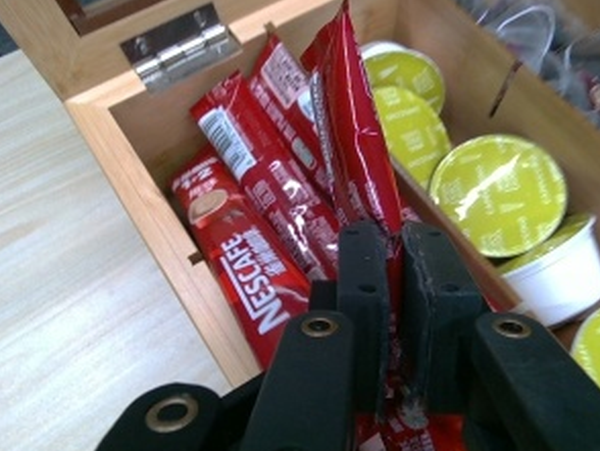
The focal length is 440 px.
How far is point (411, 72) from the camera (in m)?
0.20
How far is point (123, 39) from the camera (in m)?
0.16
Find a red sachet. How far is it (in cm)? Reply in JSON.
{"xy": [237, 129], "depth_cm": 16.5}
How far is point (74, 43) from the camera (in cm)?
15.1
